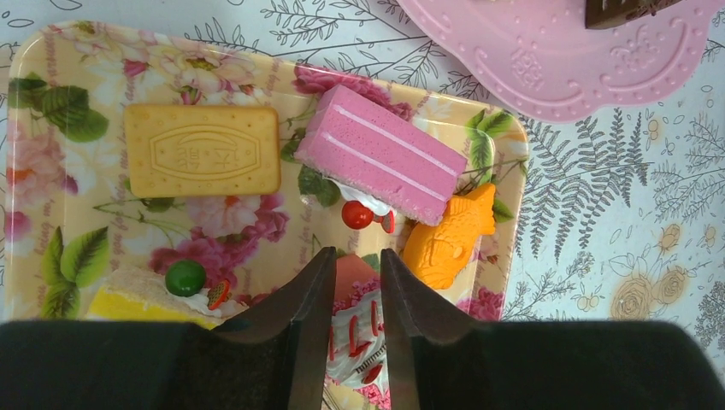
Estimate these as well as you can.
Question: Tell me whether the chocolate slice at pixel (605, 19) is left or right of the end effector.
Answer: right

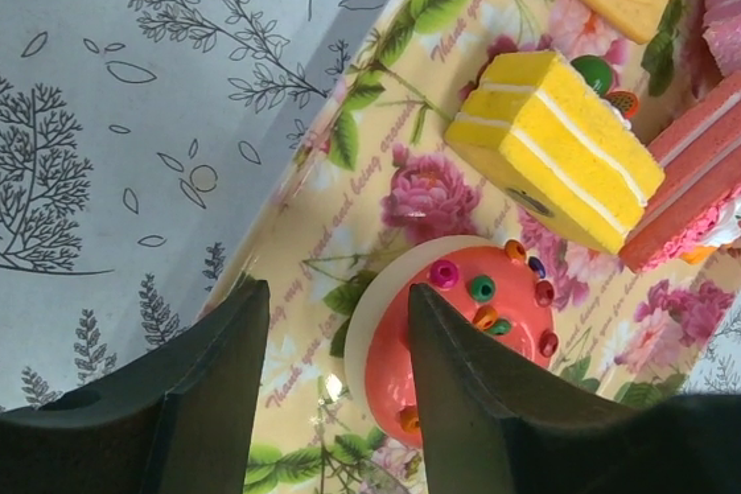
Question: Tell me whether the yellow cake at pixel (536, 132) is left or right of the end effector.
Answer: right

